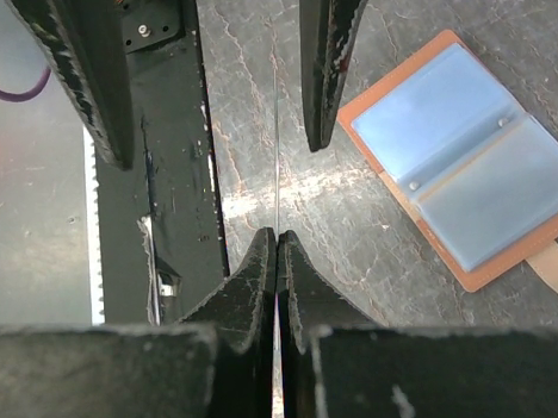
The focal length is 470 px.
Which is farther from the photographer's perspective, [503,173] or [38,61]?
[38,61]

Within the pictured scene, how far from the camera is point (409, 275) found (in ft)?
1.059

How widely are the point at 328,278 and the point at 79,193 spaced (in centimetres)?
24.4

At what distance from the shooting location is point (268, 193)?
0.368 metres

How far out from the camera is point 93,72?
0.099 metres

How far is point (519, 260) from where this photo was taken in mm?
297

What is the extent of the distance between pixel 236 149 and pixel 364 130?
107 millimetres

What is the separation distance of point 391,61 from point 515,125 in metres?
0.103

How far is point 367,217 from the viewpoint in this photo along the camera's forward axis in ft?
1.111

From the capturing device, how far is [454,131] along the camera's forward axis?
31.8 cm

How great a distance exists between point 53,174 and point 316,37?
0.413 metres

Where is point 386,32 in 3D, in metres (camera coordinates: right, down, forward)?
(0.084, -0.138, 0.356)

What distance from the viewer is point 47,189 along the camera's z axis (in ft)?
1.454

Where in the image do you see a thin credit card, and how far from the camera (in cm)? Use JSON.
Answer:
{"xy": [277, 173], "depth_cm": 36.9}

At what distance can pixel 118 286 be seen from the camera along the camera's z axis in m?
0.396

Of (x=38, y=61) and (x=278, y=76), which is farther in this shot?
(x=38, y=61)

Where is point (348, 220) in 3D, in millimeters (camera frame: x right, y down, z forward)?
(51, 8, 343)

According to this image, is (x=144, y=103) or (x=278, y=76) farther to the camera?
(x=144, y=103)
